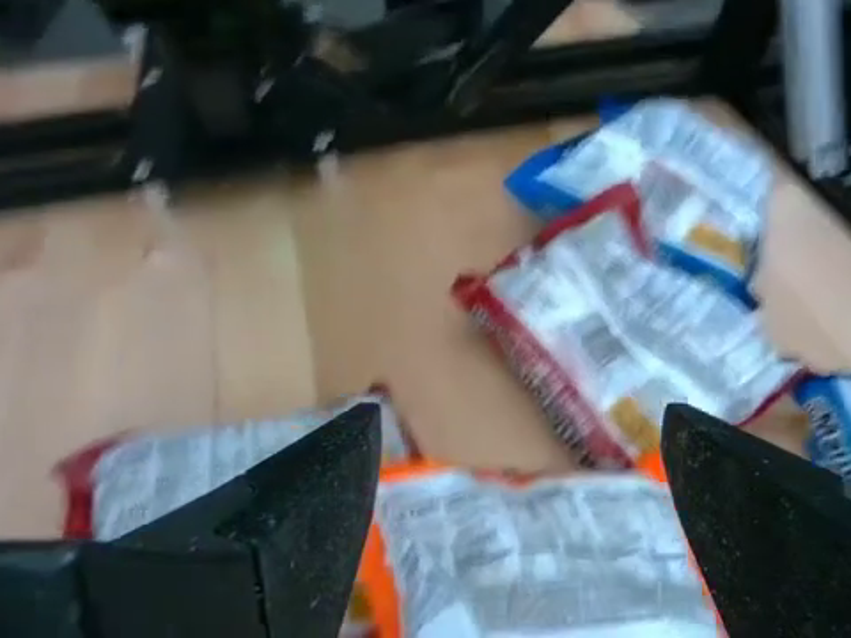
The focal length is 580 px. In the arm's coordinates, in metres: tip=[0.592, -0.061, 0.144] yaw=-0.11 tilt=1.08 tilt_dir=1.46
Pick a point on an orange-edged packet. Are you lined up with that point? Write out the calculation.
Orange-edged packet: at (541, 550)
Spot straight below the gripper: (502, 564)
Error right in the picture ≈ 0.012 m
Error up in the picture ≈ 0.006 m
Picture right, in the arm's axes = (cos(yaw), sin(yaw)) = (cos(-0.11), sin(-0.11)) = (0.994, -0.110)
Picture up, in the arm's axes = (-sin(yaw), cos(yaw)) = (0.110, 0.994)
Move = error right × picture right + error up × picture up = 0.012 × (0.994, -0.110) + 0.006 × (0.110, 0.994) = (0.013, 0.005) m
Goal = tip + move = (0.592, -0.061) + (0.013, 0.005) = (0.605, -0.056) m
Distance to move = √(0.013² + 0.005²) = 0.014 m
Lined up (within 0.02 m)? 0.014 < 0.02, so yes
